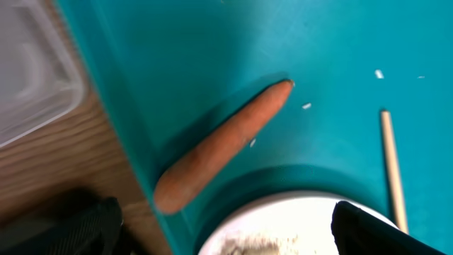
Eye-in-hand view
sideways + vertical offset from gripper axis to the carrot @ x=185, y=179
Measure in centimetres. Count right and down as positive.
-2.8, 3.0
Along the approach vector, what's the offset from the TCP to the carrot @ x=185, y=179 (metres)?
0.056
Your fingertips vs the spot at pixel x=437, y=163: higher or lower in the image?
lower
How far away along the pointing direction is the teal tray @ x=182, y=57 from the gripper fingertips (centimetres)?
8.7
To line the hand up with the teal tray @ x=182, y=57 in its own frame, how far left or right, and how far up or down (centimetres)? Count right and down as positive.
-2.9, -4.7
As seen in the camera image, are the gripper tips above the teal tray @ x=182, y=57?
no
